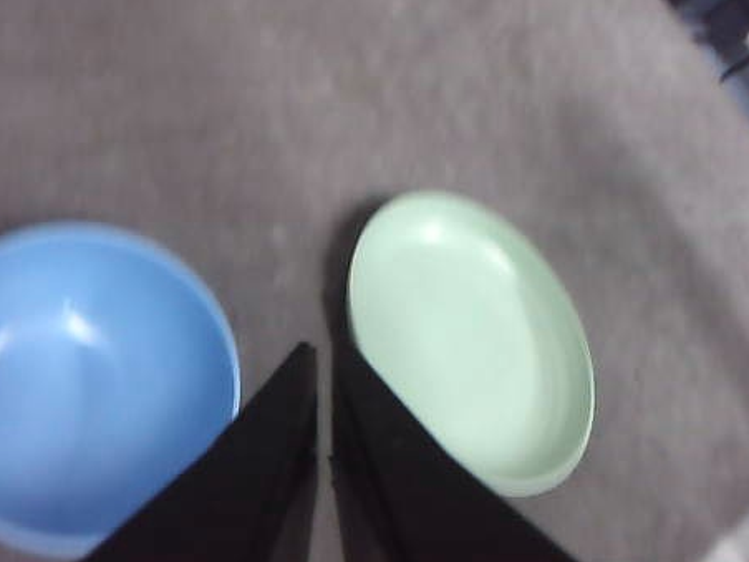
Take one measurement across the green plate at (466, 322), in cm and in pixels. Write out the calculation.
Real size: about 20.3 cm
Edge pixels: (373, 215), (581, 454)
Apparent size = sqrt((581 - 373)^2 + (454 - 215)^2) = 317 px
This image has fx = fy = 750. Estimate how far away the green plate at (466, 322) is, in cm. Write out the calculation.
Distance from the camera = focal length * real size / apparent size = 750 * 20.3 / 317 = 48.0 cm
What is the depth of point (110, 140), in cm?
44.4
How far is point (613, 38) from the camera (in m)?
0.899
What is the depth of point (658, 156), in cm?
80.4
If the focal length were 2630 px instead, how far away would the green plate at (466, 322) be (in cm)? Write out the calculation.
Distance from the camera = focal length * real size / apparent size = 2630 * 20.3 / 317 = 168.4 cm
